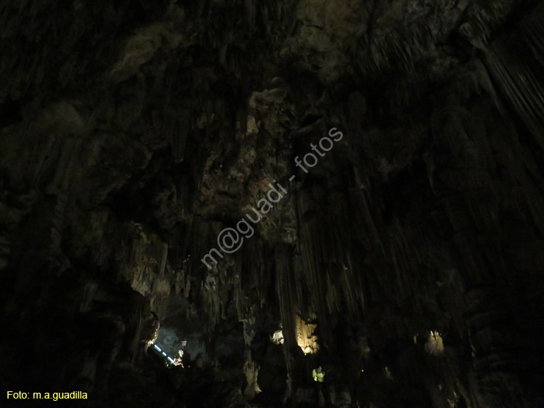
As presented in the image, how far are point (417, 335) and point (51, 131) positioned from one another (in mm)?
11268

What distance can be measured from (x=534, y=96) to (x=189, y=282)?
9934 millimetres

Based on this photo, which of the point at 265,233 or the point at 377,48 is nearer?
the point at 377,48

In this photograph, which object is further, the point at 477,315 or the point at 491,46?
the point at 491,46

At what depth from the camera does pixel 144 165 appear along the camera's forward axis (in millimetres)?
8534

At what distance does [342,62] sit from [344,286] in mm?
5659

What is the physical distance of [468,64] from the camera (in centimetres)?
701

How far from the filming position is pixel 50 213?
6.03m

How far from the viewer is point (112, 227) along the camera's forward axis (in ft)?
27.5

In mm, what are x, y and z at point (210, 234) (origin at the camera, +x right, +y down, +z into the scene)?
(-1916, 970, 11588)

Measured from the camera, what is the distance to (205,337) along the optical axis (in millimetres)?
15081

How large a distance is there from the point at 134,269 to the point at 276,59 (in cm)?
647

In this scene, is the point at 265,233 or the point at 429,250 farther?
the point at 265,233

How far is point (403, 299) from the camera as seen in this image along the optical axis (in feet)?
34.4

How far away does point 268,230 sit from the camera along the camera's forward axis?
12195mm

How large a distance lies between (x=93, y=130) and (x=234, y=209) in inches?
213

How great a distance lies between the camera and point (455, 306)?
8.75 metres

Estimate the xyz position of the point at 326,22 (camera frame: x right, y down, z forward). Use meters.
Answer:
(1.06, -3.54, 7.18)

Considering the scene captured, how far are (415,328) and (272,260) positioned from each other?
4929 millimetres

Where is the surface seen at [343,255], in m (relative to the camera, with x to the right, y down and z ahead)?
(1.67, 1.21, 8.56)

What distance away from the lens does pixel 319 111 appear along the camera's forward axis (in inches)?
344

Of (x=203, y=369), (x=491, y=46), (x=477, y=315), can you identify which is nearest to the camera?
(x=477, y=315)

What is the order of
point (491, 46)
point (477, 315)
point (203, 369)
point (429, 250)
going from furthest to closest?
1. point (203, 369)
2. point (429, 250)
3. point (491, 46)
4. point (477, 315)
